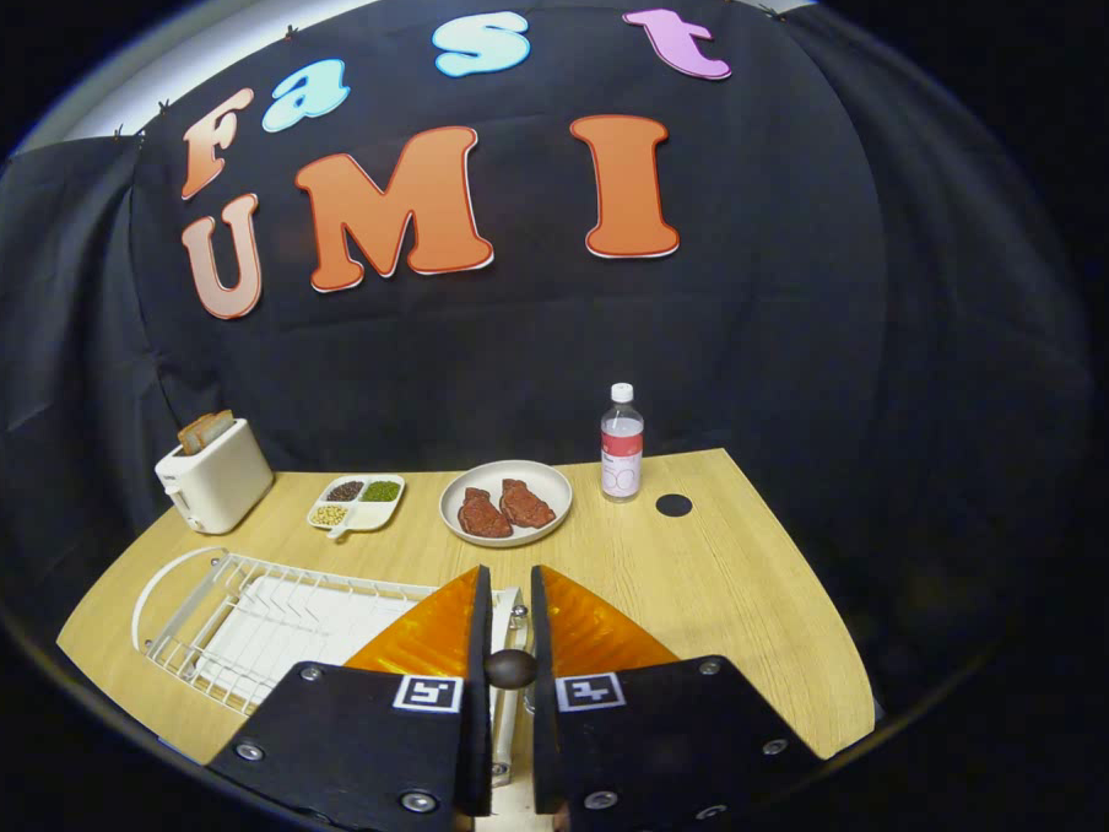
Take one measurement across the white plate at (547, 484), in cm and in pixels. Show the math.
Actual size ≈ 18.6 cm
Edge pixels: (441, 503), (569, 503)
Size in pixels = 569 - 441 = 128 px
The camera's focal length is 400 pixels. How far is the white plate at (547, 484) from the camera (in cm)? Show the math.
Depth = focal length · actual size / size in pixels = 400 · 18.6 / 128 = 58.1 cm
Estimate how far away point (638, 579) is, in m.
0.39
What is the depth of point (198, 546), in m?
0.49
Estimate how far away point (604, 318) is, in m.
0.61
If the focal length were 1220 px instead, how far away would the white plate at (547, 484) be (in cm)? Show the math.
Depth = focal length · actual size / size in pixels = 1220 · 18.6 / 128 = 177.3 cm
